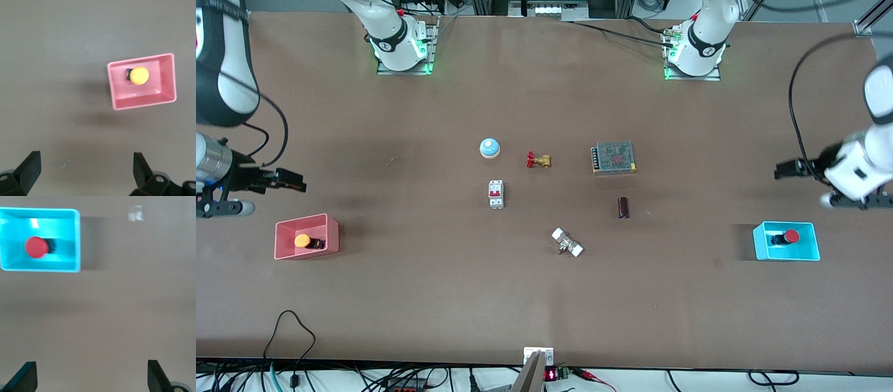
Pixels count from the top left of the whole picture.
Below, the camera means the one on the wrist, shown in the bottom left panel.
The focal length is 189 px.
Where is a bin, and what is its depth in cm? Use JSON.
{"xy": [70, 239], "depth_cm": 40.1}
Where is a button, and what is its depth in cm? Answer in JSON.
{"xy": [36, 247], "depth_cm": 33.0}
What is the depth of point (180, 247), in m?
0.41
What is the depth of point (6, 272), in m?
0.42
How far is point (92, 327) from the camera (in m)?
0.46
